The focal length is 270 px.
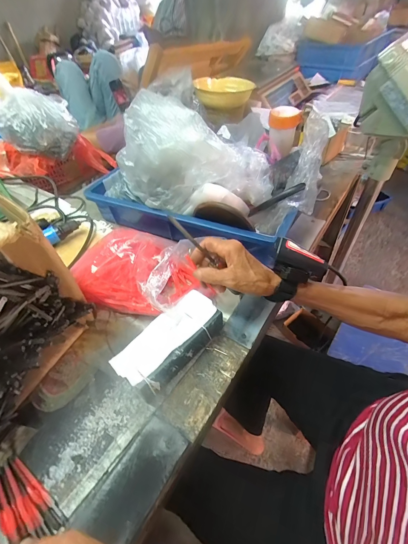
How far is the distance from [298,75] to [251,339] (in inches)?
47.75

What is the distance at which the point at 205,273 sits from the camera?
365 mm

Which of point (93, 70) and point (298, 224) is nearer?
point (298, 224)

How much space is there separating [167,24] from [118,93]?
37.93 inches

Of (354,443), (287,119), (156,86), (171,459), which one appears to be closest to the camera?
(171,459)

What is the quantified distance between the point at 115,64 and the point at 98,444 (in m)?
1.57

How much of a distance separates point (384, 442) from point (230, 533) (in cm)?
26.6

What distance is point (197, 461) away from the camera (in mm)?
452

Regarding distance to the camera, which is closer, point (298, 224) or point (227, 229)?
point (227, 229)

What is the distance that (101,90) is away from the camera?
1.35 metres

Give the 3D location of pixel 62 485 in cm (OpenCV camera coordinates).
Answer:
(-15.8, 23.9, 30.6)

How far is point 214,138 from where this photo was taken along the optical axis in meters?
0.42

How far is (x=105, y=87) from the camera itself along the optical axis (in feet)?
4.32

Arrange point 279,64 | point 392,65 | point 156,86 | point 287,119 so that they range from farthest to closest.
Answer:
point 279,64
point 156,86
point 287,119
point 392,65

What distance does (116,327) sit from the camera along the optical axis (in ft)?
1.45

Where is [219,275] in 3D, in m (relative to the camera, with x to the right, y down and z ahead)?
(0.020, 0.004, 0.353)

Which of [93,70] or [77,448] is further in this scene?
[93,70]

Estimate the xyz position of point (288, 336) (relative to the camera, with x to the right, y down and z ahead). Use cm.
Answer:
(34.2, 25.9, 110.7)

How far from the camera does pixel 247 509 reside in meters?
0.41

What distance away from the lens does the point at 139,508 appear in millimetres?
282

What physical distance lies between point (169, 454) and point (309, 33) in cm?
147.1

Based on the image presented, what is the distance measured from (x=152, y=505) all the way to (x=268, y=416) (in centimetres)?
72.8

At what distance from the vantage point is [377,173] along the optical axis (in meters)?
0.64
